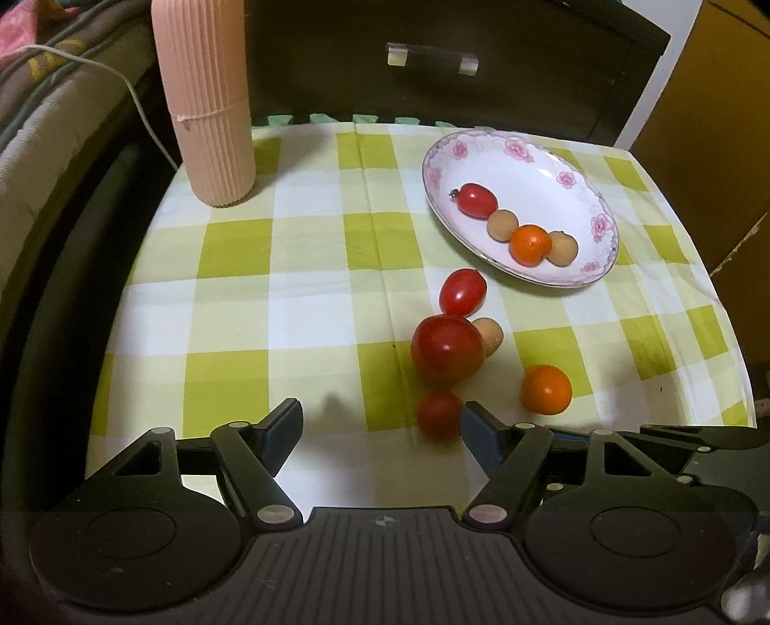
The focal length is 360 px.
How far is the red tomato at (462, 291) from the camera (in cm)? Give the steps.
True size ≈ 2.9 cm
Edges: (441, 287), (484, 296)
Size in pixels = sqrt((484 - 441)^2 + (296 - 287)^2) = 44 px
Depth = focal length * true size / size in pixels = 360 * 2.9 / 44 = 23.7 cm
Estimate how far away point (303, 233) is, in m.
0.263
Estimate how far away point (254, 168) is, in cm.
26.5
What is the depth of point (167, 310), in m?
0.217
